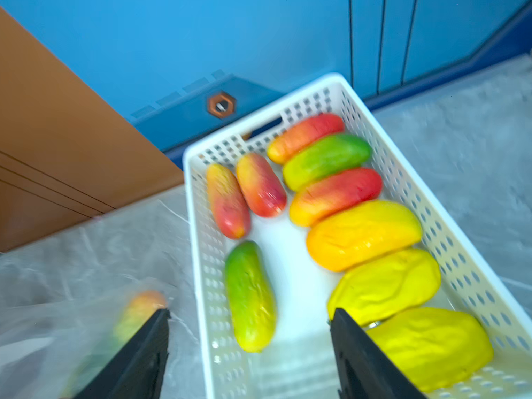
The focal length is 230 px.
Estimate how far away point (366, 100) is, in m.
0.378
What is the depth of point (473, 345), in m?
0.193
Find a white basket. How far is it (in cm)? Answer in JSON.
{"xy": [293, 370], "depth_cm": 26.8}
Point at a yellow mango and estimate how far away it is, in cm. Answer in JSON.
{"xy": [391, 284], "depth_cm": 23.1}
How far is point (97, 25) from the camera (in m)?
0.254
